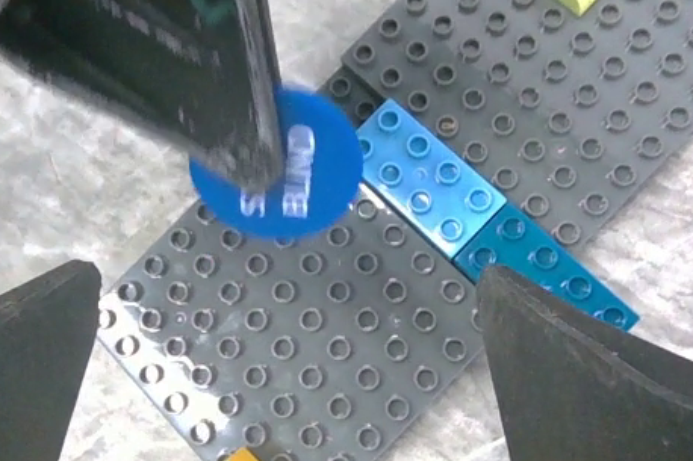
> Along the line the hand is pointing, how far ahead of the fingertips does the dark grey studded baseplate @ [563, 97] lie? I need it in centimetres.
Approx. 12.4 cm.
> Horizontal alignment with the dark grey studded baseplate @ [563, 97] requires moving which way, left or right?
Right.
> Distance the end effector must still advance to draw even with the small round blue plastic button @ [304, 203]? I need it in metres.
Approx. 0.038 m.
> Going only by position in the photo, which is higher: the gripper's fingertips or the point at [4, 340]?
The gripper's fingertips.
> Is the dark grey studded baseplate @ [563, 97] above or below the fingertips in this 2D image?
Above.
